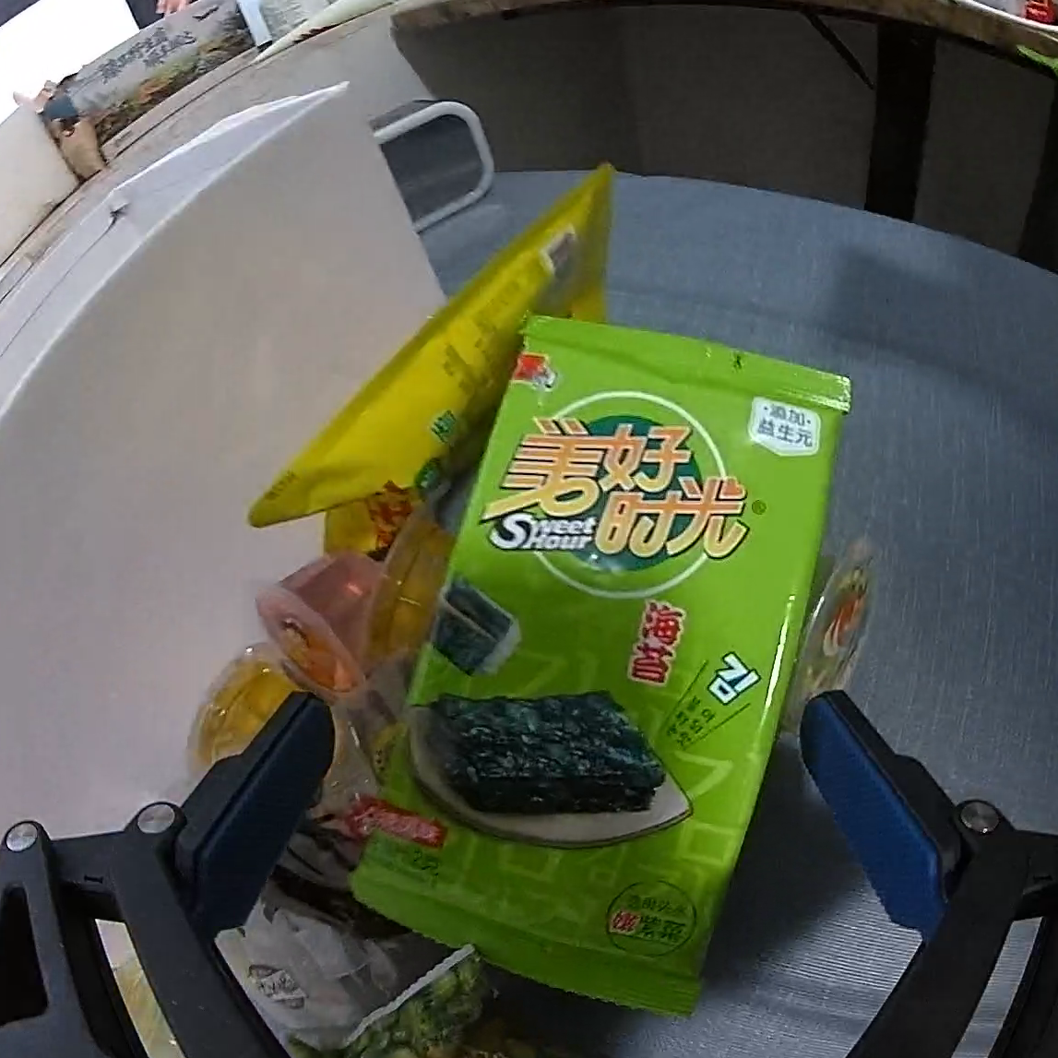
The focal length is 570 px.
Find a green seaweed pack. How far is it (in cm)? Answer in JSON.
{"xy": [600, 685], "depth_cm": 10.9}
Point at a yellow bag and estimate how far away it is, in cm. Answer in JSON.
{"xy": [421, 420], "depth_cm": 12.5}
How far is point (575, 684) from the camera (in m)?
0.109
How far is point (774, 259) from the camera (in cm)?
22.5
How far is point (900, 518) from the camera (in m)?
0.156
